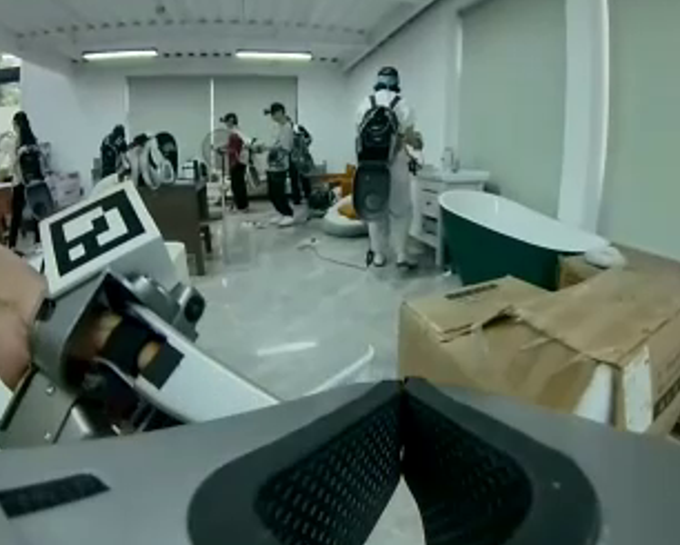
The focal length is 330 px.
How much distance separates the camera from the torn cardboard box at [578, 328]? 0.552 m
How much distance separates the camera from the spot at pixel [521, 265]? 1.628 m
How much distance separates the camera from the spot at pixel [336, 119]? 4.765 m
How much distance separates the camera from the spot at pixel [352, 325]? 1.951 m
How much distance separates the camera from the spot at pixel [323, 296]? 2.314 m
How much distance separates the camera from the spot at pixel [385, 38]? 3.885 m
